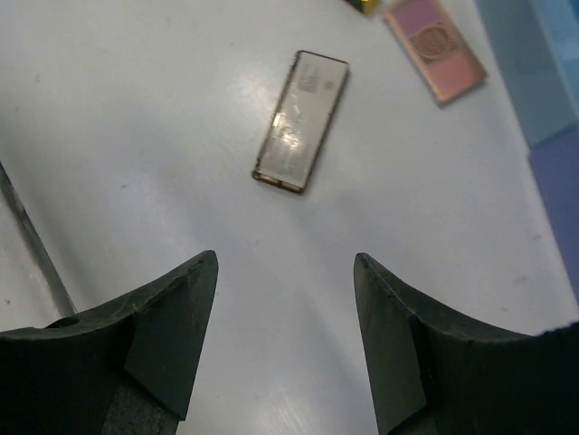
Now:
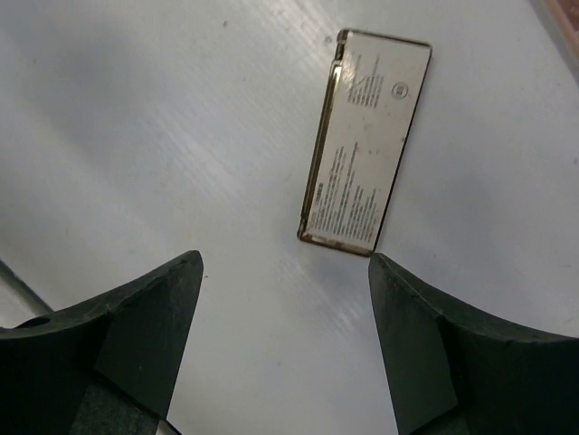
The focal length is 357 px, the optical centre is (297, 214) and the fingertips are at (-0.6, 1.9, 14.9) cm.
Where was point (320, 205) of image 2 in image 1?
[270, 153]
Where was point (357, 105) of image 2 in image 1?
[303, 91]
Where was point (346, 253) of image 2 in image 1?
[285, 189]
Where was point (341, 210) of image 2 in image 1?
[284, 157]
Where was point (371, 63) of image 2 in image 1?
[313, 69]
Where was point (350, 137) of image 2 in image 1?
[296, 110]
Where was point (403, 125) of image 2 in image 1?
[329, 105]
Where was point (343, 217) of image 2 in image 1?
[285, 162]
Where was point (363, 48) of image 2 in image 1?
[309, 61]
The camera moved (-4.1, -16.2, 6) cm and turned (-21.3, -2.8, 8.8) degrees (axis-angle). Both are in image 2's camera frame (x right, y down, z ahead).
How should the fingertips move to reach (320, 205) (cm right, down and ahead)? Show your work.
Same point in image 1: (270, 153)
Lens distortion: small
With the camera's turn undone = (270, 153) rotated by (21.3, 2.8, -8.8) degrees = (263, 5)
Parallax in y = 5 - 205 = -200 px
Pixels from centre = 5 - 214 = -209 px
Depth = (focal length × move down - pixels from centre × move ahead) / parallax = (357 × (-16.2) - (-209) × 6) / (-200) = (-5783.4 - (-1254)) / (-200) = -4529.4 / (-200) = 22.6 cm
Right of the camera = (x - centre x) × depth / focal length = (320 - 297) × 22.6 / 357 = 1.5 cm
Down from the camera = (y - centre y) × depth / focal length = (205 - 214) × 22.6 / 357 = -0.6 cm
From the fingertips = (right, down, depth) - fingertips = (1.5, -0.6, 22.6) - (-0.6, 1.9, 14.9) = (2.1, -2.5, 7.7) cm
Would the fingertips close on that exact spot? no
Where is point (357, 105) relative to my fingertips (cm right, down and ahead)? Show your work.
Same point in image 1: (303, 91)
Lens distortion: small
With the camera's turn undone = (303, 91) rotated by (21.3, 2.8, -8.8) degrees = (289, -89)
Parallax in y = -89 - 105 = -194 px
Pixels from centre = -89 - 214 = -303 px
Depth = (focal length × move down - pixels from centre × move ahead) / parallax = (357 × (-16.2) - (-303) × 6) / (-194) = (-5783.4 - (-1818)) / (-194) = -3965.4 / (-194) = 20.4 cm
Right of the camera = (x - centre x) × depth / focal length = (357 - 297) × 20.4 / 357 = 3.4 cm
Down from the camera = (y - centre y) × depth / focal length = (105 - 214) × 20.4 / 357 = -6.2 cm
From the fingertips = (right, down, depth) - fingertips = (3.4, -6.2, 20.4) - (-0.6, 1.9, 14.9) = (4.0, -8.1, 5.5) cm
Would the fingertips close on that exact spot? no
